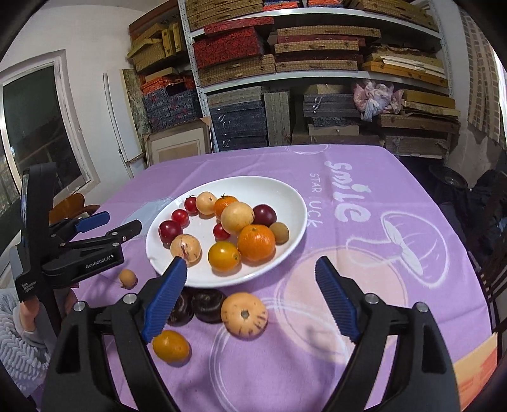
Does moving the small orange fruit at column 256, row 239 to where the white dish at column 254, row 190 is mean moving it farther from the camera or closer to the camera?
farther
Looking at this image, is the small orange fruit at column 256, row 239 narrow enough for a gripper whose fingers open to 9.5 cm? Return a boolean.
true
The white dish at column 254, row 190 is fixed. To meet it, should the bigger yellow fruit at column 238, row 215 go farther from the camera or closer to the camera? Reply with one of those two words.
farther
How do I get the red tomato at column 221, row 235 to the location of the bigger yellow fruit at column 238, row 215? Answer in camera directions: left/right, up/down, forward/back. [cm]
2.8 to the right, 3.1 up and 2.8 back
